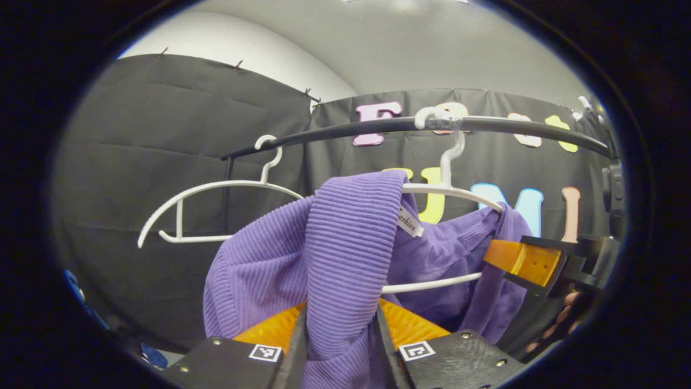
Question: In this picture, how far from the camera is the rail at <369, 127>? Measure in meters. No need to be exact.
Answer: Maybe 0.21 meters.

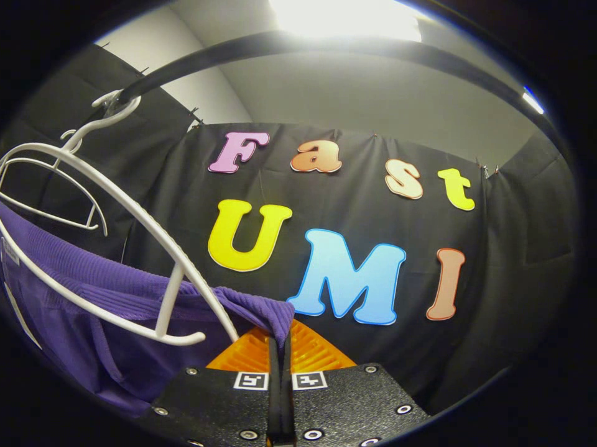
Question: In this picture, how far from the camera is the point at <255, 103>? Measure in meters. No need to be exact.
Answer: Maybe 2.53 meters.

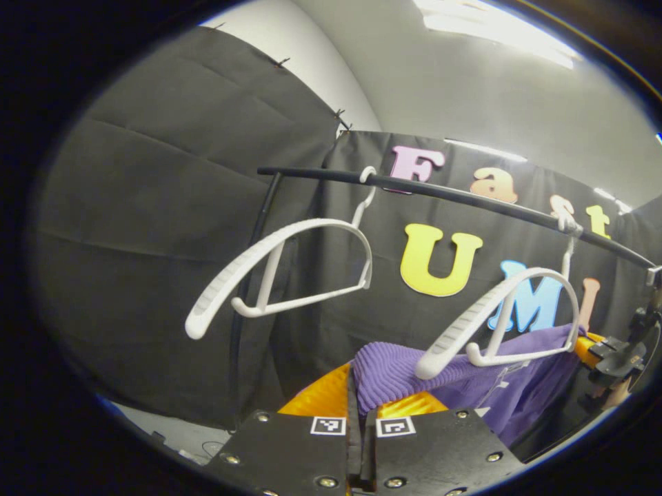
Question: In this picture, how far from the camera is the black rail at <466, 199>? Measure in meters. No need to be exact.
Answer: Maybe 0.22 meters.

